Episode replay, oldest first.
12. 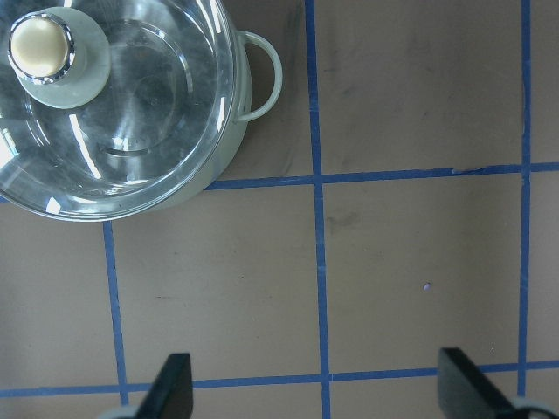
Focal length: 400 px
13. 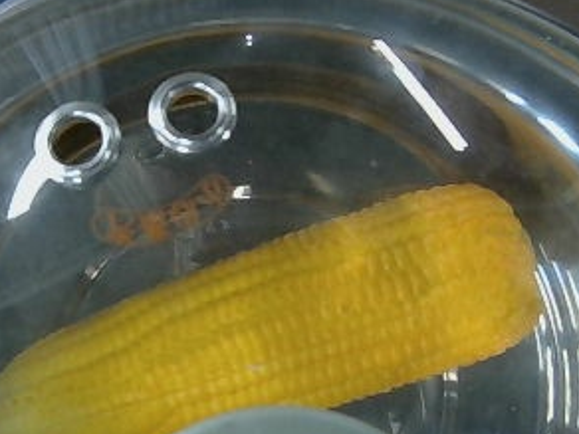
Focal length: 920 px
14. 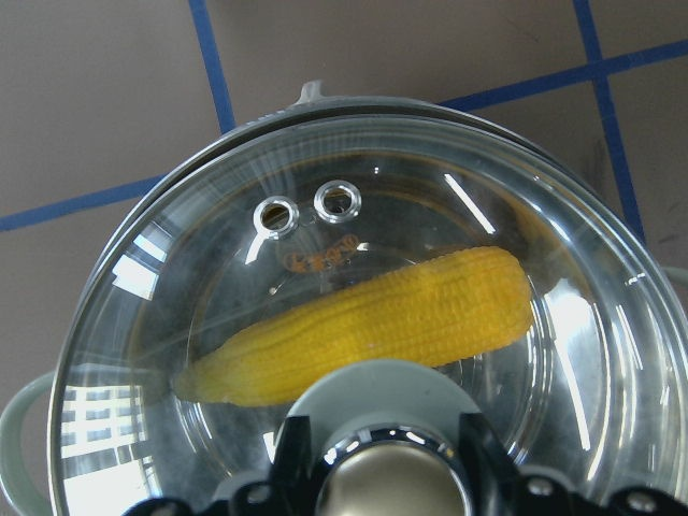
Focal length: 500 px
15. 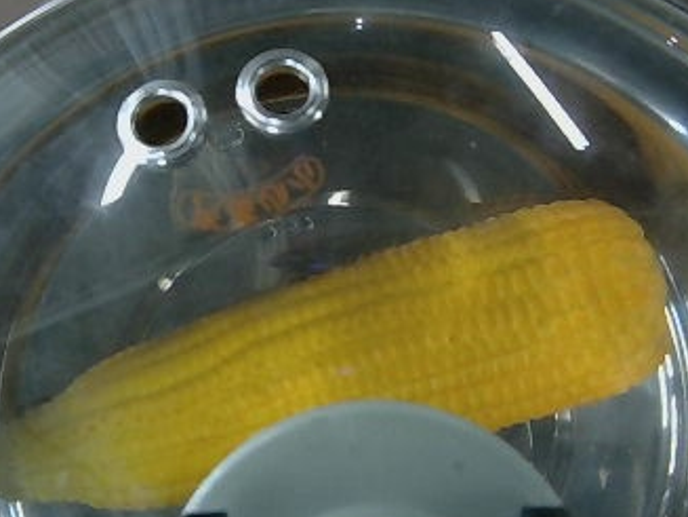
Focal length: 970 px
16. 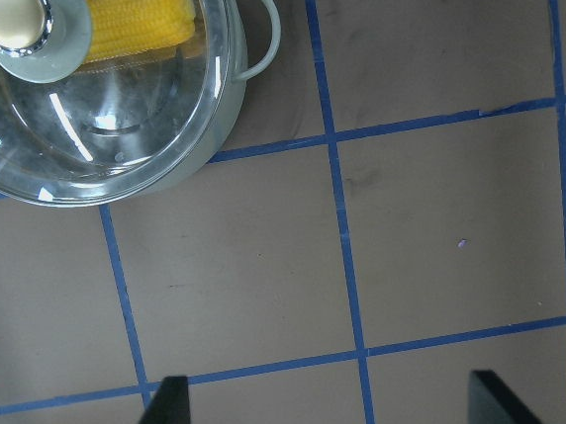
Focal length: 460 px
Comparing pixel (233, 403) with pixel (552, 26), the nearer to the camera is pixel (552, 26).
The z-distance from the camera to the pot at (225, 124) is 0.41 m.
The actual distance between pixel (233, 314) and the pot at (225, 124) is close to 0.21 m.
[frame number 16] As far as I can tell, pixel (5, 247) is 0.48 m from the camera.
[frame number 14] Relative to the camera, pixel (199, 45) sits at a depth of 0.32 m.
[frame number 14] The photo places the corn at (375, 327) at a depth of 0.22 m.
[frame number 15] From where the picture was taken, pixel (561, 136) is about 0.22 m away.
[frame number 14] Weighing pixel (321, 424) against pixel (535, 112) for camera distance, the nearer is pixel (321, 424).
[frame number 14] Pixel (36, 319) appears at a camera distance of 0.32 m.
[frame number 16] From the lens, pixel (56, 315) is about 0.50 m away.
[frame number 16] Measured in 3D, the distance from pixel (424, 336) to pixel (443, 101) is 0.25 m.
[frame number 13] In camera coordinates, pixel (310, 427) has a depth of 0.16 m.
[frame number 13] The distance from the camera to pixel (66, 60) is 0.21 m.
